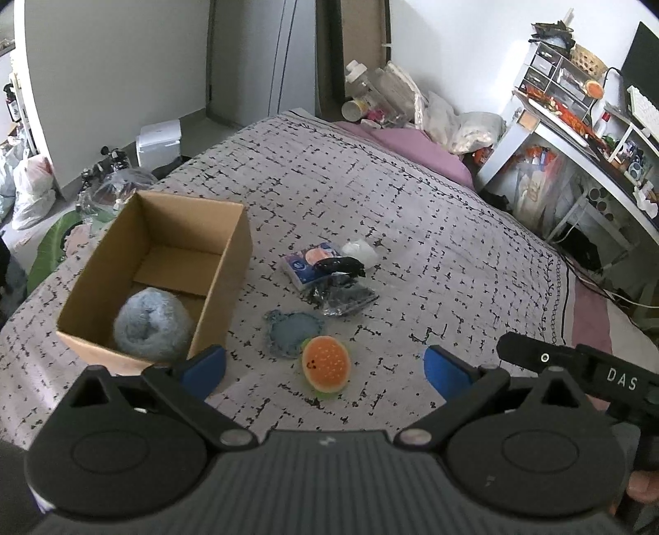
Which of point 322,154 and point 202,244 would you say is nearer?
point 202,244

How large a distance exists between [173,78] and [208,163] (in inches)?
43.60

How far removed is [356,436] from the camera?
6.0 cm

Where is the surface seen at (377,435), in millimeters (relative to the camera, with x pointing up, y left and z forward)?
(-35, -11, 60)

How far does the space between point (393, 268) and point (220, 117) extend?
147.9 centimetres

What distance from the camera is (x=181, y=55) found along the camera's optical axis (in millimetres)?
1058

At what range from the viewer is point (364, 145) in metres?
0.59

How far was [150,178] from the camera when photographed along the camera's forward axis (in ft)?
3.19

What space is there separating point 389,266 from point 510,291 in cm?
20.9

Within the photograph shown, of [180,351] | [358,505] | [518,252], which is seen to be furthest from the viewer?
[518,252]

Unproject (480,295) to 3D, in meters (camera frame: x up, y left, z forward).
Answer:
(-0.030, -0.227, 0.410)

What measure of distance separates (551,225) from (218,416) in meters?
1.06

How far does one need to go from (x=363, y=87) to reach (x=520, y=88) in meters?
0.45

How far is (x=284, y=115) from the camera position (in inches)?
25.32

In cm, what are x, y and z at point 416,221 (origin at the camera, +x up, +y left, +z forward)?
(9.1, -15.2, 49.9)

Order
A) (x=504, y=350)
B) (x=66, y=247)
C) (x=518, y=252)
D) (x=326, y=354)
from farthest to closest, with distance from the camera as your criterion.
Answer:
(x=66, y=247), (x=518, y=252), (x=326, y=354), (x=504, y=350)

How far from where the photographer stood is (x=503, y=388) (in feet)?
0.25

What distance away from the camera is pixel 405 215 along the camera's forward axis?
0.50 metres

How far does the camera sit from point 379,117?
30.30 inches

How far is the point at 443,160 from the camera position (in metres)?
0.64

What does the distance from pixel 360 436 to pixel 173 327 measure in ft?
0.79

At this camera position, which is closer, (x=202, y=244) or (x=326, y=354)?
(x=326, y=354)

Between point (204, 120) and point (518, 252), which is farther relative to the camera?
point (204, 120)
